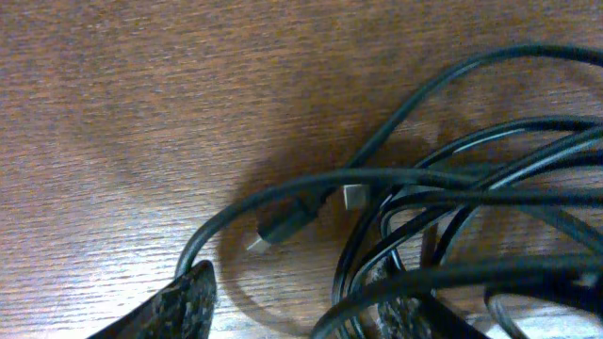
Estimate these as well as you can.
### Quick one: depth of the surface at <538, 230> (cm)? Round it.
I'd say 9 cm.

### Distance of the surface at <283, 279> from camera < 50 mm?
No

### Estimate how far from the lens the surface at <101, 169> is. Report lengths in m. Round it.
The surface at <101, 169> sits about 0.10 m away.

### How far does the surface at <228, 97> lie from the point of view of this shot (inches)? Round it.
Looks like 4 in.

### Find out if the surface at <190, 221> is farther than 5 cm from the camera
Yes

